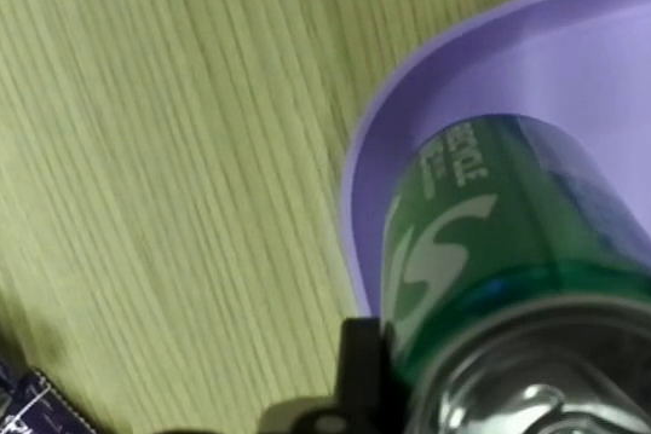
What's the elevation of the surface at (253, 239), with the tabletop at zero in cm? 0.0 centimetres
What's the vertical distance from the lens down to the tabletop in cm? 29.1 centimetres
